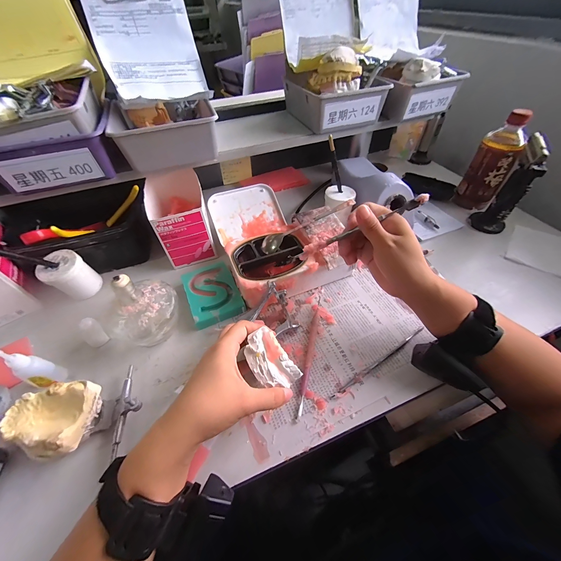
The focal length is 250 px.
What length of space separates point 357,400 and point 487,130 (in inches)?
44.32

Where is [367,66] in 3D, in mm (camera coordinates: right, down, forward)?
(163, -401, 467)

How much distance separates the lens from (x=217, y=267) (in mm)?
416

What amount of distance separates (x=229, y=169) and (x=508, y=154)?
1.865 ft

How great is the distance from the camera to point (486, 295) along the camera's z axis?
494mm

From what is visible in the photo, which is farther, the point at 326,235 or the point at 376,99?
the point at 376,99

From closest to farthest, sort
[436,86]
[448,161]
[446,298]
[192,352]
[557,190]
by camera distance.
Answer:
[446,298] → [192,352] → [436,86] → [557,190] → [448,161]

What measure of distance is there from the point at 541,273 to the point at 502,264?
0.052m

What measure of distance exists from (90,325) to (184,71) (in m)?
0.434

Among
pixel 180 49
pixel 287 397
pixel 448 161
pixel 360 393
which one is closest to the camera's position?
pixel 287 397

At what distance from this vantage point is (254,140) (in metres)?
0.471

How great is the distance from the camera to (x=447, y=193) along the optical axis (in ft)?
1.825

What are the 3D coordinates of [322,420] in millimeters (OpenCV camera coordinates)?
(48, 159, 284)

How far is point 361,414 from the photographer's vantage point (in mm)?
288

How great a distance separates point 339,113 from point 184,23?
0.301 metres

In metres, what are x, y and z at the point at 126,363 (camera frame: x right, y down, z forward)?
(-0.208, 0.112, 0.337)

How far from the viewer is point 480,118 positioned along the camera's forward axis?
2.967ft

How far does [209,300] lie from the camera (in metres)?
0.377

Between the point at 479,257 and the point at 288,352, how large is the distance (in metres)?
0.412

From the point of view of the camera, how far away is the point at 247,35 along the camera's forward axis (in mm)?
648

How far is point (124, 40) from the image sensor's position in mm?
402

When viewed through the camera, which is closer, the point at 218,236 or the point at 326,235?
the point at 326,235

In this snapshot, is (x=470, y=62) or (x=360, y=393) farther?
(x=470, y=62)
